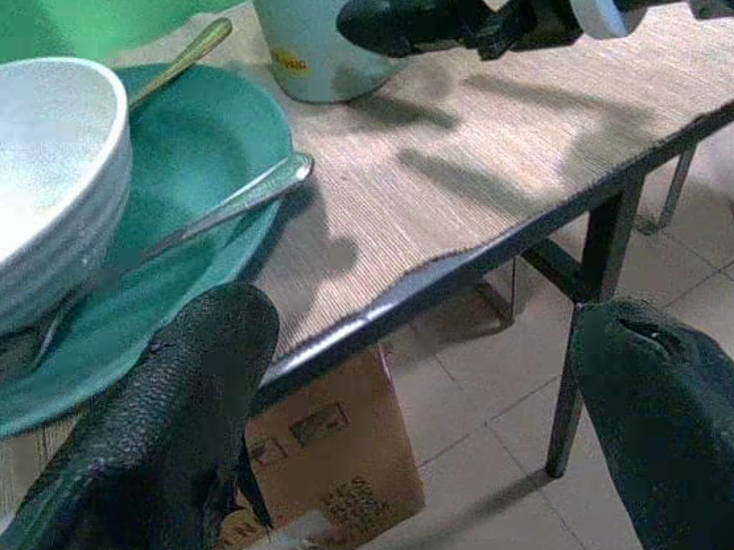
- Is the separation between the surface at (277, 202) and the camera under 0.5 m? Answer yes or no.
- Yes.
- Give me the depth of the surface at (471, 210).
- About 22.8 cm.
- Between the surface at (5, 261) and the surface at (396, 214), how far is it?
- I get 14.2 cm.
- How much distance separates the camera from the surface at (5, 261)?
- 15.2 cm.
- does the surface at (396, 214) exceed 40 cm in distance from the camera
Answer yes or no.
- No.
